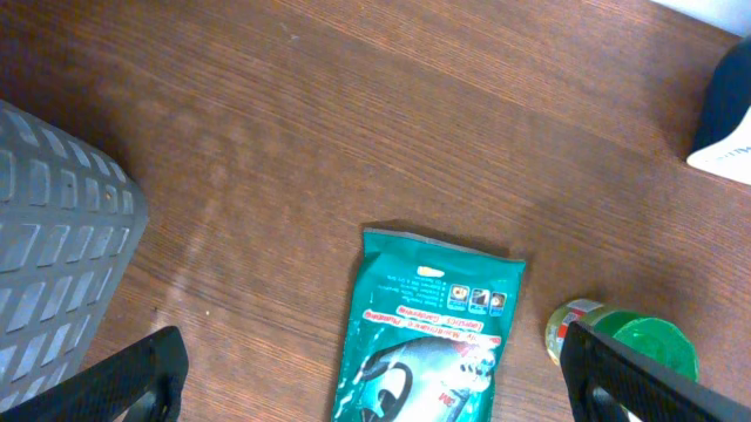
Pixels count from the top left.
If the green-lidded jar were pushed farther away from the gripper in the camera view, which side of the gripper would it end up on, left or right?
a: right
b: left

a

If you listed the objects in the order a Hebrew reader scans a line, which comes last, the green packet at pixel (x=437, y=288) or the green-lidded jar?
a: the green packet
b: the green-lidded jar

a

